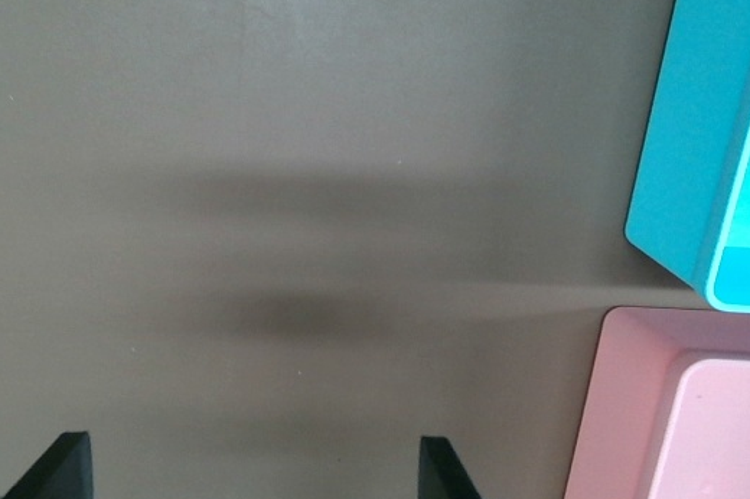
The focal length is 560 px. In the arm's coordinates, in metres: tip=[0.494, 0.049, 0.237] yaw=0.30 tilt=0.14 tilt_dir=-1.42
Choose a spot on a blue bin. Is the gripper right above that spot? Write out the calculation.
Blue bin: pixel (700, 129)
Spot straight below the gripper: (286, 244)
Gap right in the picture ≈ 0.236 m
Gap up in the picture ≈ 0.083 m
Picture right, in the arm's axes = (cos(yaw), sin(yaw)) = (cos(0.30), sin(0.30)) = (0.955, 0.296)
Picture up, in the arm's axes = (-sin(yaw), cos(yaw)) = (-0.296, 0.955)
Move = gap right · picture right + gap up · picture up = 0.236 · (0.955, 0.296) + 0.083 · (-0.296, 0.955) = (0.201, 0.149) m
Goal = tip + move = (0.494, 0.049) + (0.201, 0.149) = (0.695, 0.198) m
Distance to move = √(0.201² + 0.149²) = 0.250 m
Lined up (within 0.02 m)? 0.250 ≥ 0.02, so no
